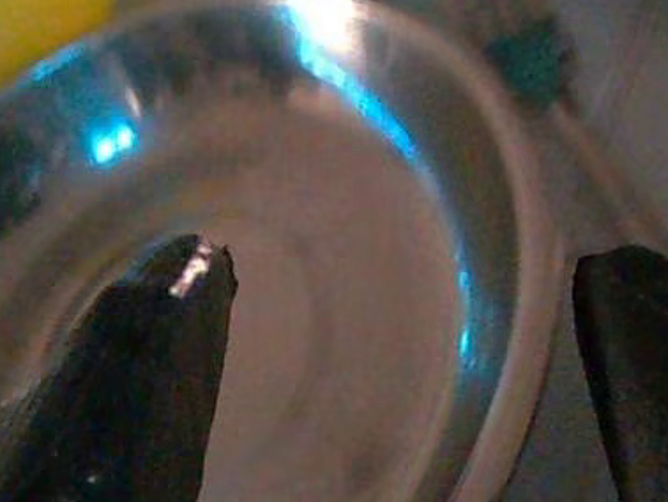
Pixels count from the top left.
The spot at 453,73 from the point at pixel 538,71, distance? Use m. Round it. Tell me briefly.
Around 0.03 m.
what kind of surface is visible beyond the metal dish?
A plain greyish surface
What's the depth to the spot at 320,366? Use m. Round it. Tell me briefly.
It's 0.15 m away.
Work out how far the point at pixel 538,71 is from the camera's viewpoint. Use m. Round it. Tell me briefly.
It's roughly 0.16 m from the lens.
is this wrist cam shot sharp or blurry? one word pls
Blurry
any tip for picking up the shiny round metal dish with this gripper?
Pinch it by the rim with one finger inside and one outside, and keep it level as you lift.
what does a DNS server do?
It translates domain names into the IP addresses computers use to reach each other.
